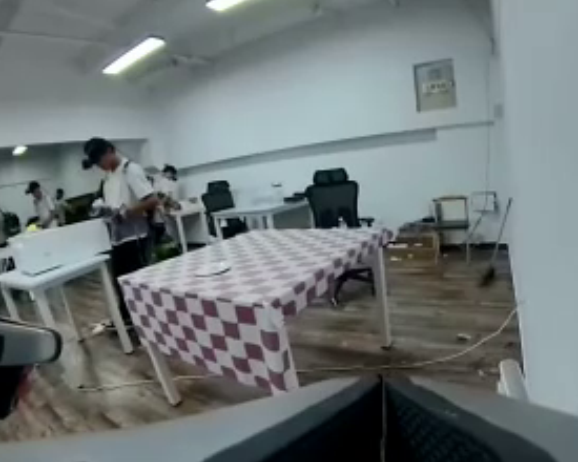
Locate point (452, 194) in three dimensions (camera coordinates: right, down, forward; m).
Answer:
(1.787, -0.411, 3.158)

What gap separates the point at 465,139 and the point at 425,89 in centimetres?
73.1

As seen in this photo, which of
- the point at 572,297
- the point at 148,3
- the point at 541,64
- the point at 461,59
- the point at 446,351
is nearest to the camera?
the point at 572,297

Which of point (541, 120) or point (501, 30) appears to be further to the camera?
point (501, 30)

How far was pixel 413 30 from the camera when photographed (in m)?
2.993

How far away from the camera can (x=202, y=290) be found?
1.185m

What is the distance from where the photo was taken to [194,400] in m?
1.699

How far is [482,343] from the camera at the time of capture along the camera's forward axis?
1551 mm

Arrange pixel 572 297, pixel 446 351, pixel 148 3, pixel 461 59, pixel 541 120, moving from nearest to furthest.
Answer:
1. pixel 572 297
2. pixel 541 120
3. pixel 446 351
4. pixel 461 59
5. pixel 148 3

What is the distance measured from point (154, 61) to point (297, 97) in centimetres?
244.9

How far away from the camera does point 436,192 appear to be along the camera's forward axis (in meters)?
3.267

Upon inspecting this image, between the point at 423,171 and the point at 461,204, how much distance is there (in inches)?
23.26

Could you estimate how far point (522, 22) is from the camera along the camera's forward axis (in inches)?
33.32

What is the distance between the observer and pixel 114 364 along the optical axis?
2.222m

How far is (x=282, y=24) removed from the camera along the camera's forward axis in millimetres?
3694

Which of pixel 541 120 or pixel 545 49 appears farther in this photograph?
pixel 541 120

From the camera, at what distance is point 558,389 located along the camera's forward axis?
1.952 feet

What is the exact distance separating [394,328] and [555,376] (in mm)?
1376

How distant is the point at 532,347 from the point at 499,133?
8.409 ft

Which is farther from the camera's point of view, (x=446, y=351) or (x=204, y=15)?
(x=204, y=15)

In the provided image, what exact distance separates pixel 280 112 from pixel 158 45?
1.691 meters

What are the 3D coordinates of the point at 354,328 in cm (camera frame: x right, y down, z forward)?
(42.7, 68.2, 212.1)

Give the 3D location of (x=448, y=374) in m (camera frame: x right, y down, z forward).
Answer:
(0.781, 0.762, 1.408)
